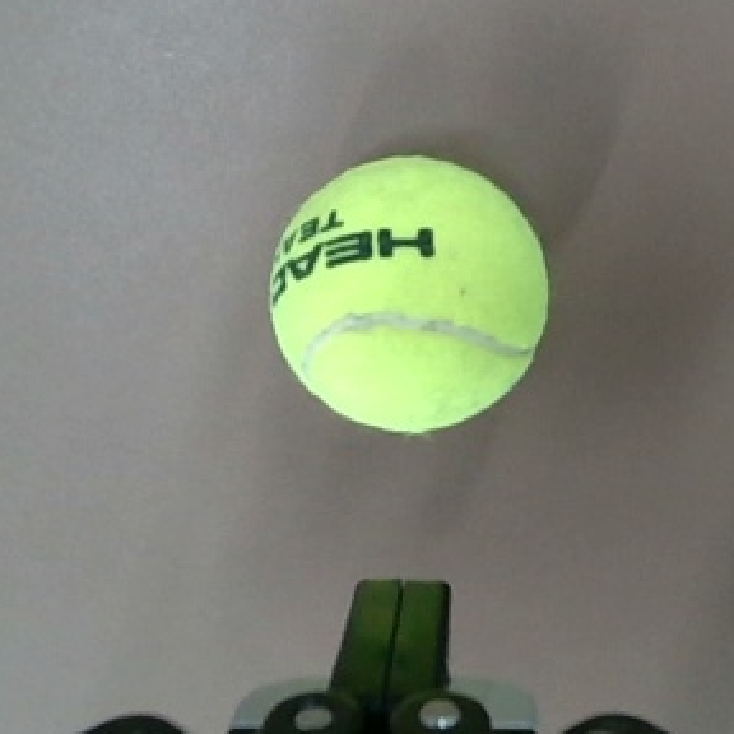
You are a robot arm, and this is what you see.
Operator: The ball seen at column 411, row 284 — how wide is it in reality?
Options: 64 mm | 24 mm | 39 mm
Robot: 64 mm
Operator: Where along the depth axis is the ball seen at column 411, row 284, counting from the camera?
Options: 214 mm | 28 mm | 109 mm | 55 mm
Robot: 214 mm
